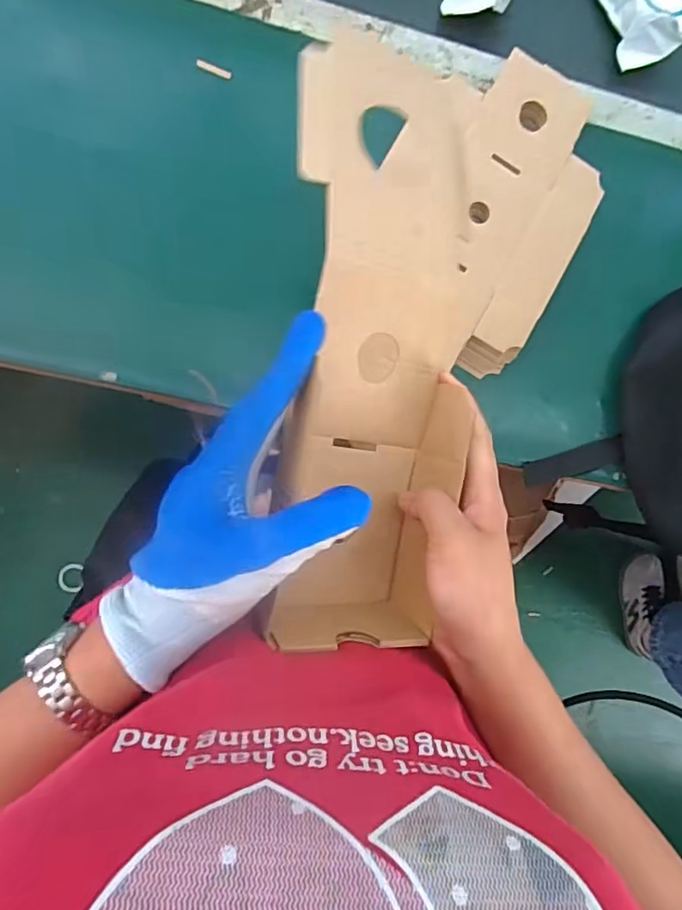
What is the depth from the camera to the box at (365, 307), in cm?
35.3
